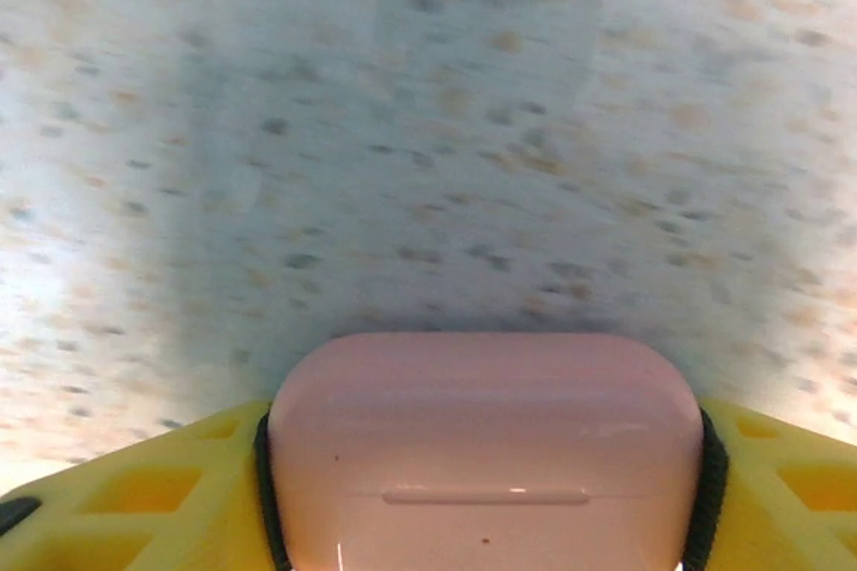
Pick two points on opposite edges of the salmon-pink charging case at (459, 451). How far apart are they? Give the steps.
Actual span ≈ 5.5 cm
Edge pixels: (270, 451), (699, 451)
Span in pixels = 699 − 270 = 429 px
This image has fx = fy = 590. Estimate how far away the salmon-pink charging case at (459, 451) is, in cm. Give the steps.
Distance = focal length × actual span / span in pixels = 590 × 5.5 / 429 = 7.6 cm
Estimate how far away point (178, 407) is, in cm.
9.3
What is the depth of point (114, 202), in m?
0.08
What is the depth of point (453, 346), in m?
0.08
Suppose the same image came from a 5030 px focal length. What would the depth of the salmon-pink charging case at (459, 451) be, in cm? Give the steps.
Distance = focal length × actual span / span in pixels = 5030 × 5.5 / 429 = 64.5 cm
